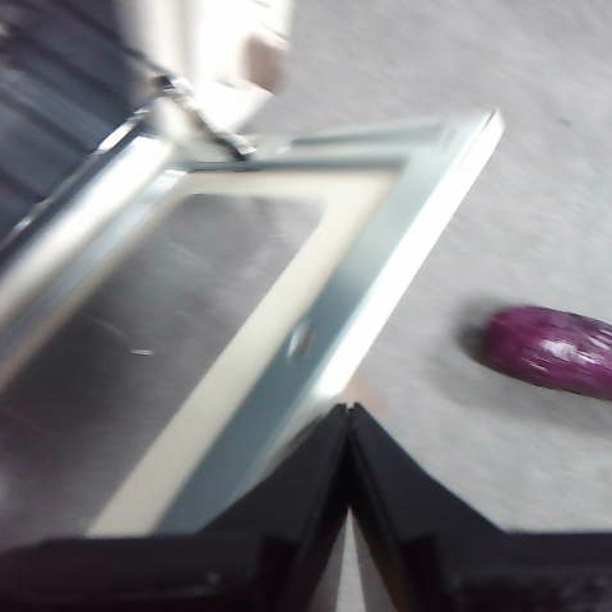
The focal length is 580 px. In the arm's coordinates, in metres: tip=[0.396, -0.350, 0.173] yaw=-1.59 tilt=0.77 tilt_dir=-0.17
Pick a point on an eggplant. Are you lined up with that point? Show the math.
Eggplant: pixel (546, 347)
Where the gripper would land if lowered vertically: (300, 505)
Error right in the picture ≈ 0.115 m
Error up in the picture ≈ 0.070 m
Picture right, in the arm's axes = (cos(yaw), sin(yaw)) = (cos(-1.59), sin(-1.59)) = (-0.019, -1.000)
Picture up, in the arm's axes = (-sin(yaw), cos(yaw)) = (1.000, -0.019)
Move = error right × picture right + error up × picture up = 0.115 × (-0.019, -1.000) + 0.070 × (1.000, -0.019) = (0.068, -0.116) m
Target = tip + move = (0.396, -0.350) + (0.068, -0.116) = (0.464, -0.466) m
Length of the move = √(0.068² + (-0.116)²) = 0.134 m
Lined up (within 0.02 m)? 0.134 ≥ 0.02, so no
